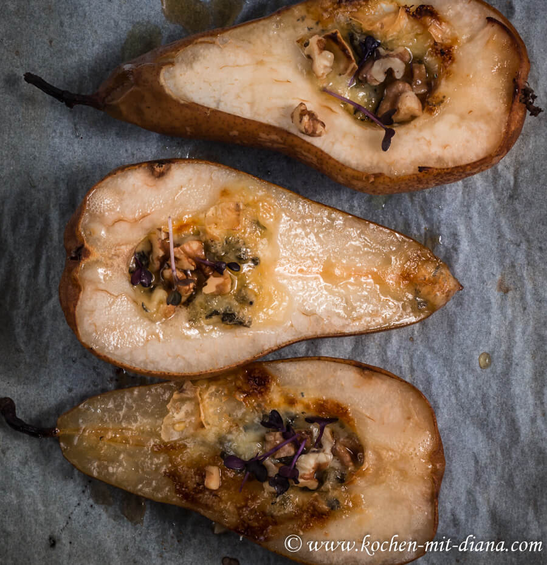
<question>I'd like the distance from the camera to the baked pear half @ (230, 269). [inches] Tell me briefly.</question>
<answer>It's roughly 8.5 in from the lens.</answer>
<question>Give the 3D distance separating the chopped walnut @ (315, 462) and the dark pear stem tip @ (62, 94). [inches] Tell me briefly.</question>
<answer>It comes to 4.7 in.</answer>
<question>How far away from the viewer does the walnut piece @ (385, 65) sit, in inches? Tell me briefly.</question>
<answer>8.5 in.</answer>
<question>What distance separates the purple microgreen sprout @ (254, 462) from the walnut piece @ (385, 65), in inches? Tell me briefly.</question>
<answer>Best guess: 4.3 in.</answer>
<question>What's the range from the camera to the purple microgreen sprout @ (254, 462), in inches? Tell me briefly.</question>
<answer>8.6 in.</answer>
